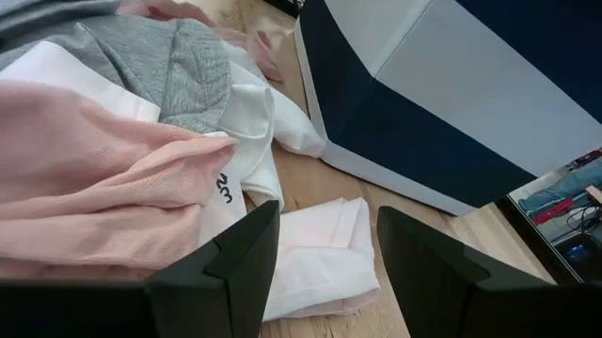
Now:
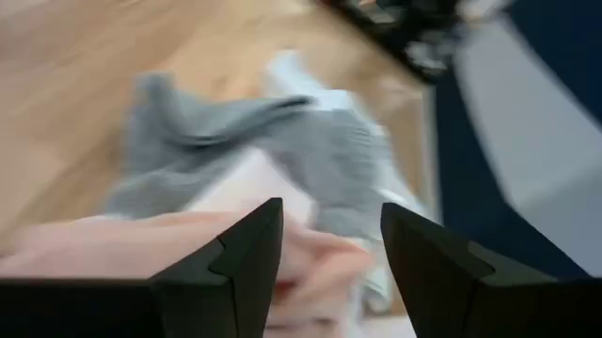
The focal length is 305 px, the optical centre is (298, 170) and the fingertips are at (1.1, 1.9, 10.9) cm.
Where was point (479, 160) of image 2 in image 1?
[345, 52]
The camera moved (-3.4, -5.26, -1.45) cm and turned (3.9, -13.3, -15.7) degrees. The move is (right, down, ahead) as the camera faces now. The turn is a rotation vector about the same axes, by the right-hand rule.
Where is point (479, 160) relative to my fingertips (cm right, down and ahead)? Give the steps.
Same point in image 1: (345, 52)
Lens distortion: small
Without the rotation = (345, 52) rotated by (-3.9, 13.3, 15.7) degrees = (449, 95)
Shift in y = 95 − 160 = -65 px
Pixels from centre = 95 − 170 = -75 px
Depth = (focal length × move down − pixels from centre × move ahead) ÷ shift = (305 × (-5.26) − (-75) × (-1.45)) ÷ (-65) = (-1604.3 − 108.75) ÷ (-65) = -1713.05 ÷ (-65) = 26.4 cm
Right of the camera = (x − centre x) × depth ÷ focal length = (479 − 298) × 26.4 ÷ 305 = 15.7 cm
Down from the camera = (y − centre y) × depth ÷ focal length = (160 − 170) × 26.4 ÷ 305 = -0.9 cm
From the fingertips = (right, down, depth) − fingertips = (15.7, -0.9, 26.4) − (1.1, 1.9, 10.9) = (14.6, -2.8, 15.5) cm
Between the fingers? no
